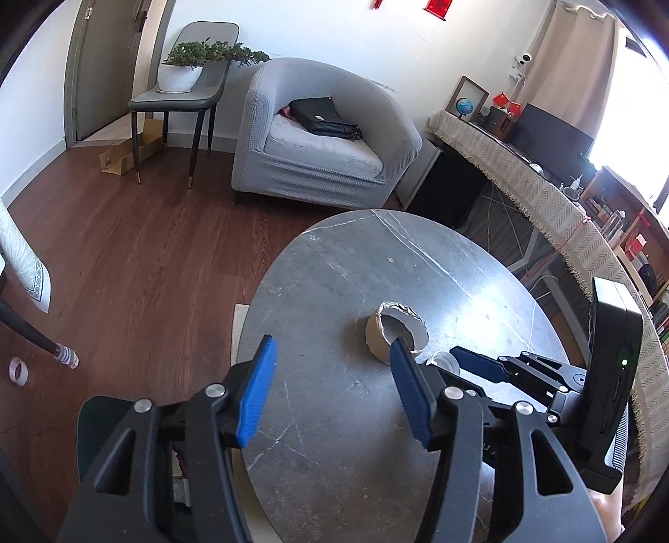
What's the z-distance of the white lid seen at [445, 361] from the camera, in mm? About 190 mm
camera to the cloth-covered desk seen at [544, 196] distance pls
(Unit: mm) About 705 mm
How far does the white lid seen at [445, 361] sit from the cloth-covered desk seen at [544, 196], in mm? About 967 mm
